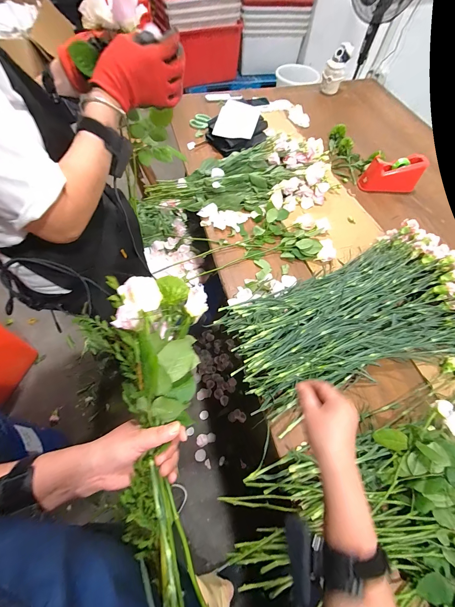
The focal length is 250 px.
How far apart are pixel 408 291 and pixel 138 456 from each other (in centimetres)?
69.2

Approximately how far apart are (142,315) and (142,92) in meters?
0.380

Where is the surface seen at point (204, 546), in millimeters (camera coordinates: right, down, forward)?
(-96, 1021, 1068)

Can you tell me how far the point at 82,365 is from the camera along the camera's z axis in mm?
1386

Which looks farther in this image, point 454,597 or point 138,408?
point 454,597

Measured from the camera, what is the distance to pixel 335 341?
1.934ft

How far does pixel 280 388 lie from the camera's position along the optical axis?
57.9 centimetres

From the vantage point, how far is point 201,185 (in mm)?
874

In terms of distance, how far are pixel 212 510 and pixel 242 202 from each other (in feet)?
4.182

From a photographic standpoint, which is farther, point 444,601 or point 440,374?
point 440,374

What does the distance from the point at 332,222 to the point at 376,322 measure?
1.375 feet

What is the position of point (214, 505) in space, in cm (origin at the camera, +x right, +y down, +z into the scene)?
(-5.8, 88.4, 111.5)

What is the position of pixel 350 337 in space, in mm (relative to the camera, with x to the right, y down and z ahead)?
(288, 79, 598)

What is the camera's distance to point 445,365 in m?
0.624

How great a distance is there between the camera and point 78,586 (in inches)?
7.64

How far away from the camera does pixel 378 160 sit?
3.056 ft

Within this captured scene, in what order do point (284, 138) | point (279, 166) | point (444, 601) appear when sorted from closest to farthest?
point (444, 601)
point (279, 166)
point (284, 138)

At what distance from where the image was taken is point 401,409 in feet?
1.916

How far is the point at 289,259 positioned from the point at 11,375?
1.439 meters

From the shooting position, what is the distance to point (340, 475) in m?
0.294

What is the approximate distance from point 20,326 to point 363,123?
6.985 feet

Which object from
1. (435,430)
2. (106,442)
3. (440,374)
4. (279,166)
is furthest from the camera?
(279,166)

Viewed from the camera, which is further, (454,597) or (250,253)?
(250,253)
